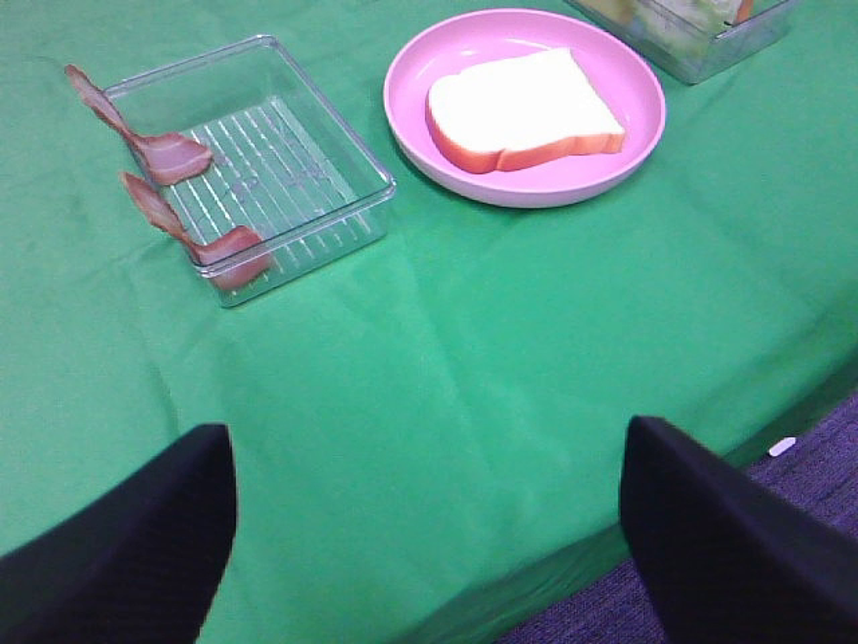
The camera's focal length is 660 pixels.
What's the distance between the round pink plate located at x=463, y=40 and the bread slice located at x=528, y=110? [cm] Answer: I'd say 10.6 centimetres.
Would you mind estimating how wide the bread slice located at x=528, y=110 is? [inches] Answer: 5.2 inches or so.
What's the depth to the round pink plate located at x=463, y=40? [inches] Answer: I'd estimate 21.8 inches.
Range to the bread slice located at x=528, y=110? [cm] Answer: Roughly 49.3 centimetres.
